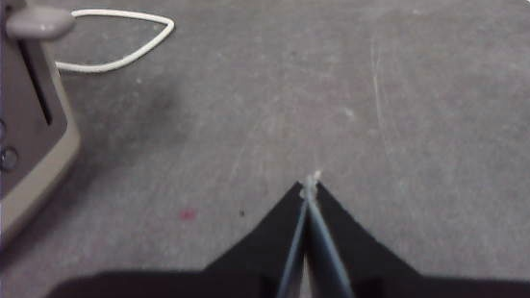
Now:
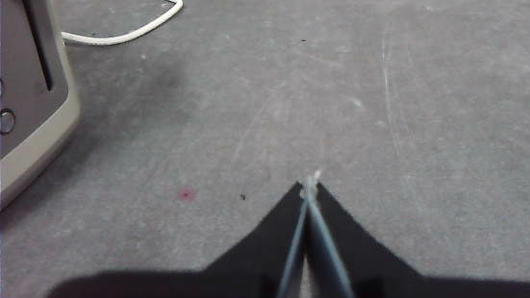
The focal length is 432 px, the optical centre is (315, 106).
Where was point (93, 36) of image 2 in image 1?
[88, 63]
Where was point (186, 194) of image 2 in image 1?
[186, 215]
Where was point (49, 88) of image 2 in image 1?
[49, 123]
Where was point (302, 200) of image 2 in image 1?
on the gripper
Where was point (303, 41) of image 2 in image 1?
[294, 54]
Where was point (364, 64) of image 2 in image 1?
[354, 73]
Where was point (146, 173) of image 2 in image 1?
[148, 197]
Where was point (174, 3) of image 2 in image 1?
[166, 24]
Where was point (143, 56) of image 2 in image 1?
[138, 80]
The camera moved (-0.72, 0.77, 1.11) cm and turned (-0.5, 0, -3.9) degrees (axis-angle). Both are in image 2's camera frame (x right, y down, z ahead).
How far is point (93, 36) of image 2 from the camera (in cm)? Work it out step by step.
In image 1: (88, 63)
Lens distortion: small
Corrected for the turn = (88, 63) rotated by (0.5, 0, 3.9) degrees = (91, 44)
Shift in y = 44 - 36 = 8 px, too small to triangulate
Depth by eye ≈ 46.2 cm
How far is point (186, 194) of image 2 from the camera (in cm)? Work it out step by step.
In image 1: (186, 215)
Lens distortion: small
Corrected for the turn = (186, 215) rotated by (0.5, 0, 3.9) degrees = (179, 202)
Shift in y = 202 - 194 = 8 px, too small to triangulate
Depth by eye ≈ 28.5 cm
